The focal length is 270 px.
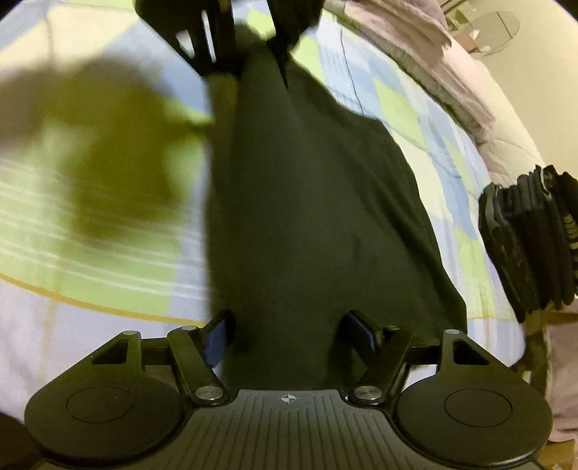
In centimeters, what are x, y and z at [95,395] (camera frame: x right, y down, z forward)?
(-4.7, 3.5, 4.8)

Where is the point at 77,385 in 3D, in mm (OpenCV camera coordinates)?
(-55, 34, 49)

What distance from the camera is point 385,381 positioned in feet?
0.203

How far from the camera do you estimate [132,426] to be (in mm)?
41

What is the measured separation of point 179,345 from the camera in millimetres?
81

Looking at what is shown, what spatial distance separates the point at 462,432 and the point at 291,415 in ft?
0.126

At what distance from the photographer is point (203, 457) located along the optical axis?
1.49 inches

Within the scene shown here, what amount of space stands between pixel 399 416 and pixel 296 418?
2.3 centimetres

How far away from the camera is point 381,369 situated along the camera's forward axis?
0.068 m

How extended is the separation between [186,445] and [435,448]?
0.048 metres

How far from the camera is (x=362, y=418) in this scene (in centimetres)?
4.9

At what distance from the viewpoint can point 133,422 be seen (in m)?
0.043

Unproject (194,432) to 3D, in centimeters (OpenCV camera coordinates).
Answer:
(-1.8, 3.6, 4.4)

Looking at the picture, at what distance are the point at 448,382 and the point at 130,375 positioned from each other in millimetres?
85

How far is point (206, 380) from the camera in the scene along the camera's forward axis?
63 mm

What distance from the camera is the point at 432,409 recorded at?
4.8cm

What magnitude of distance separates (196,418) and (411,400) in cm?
4.9
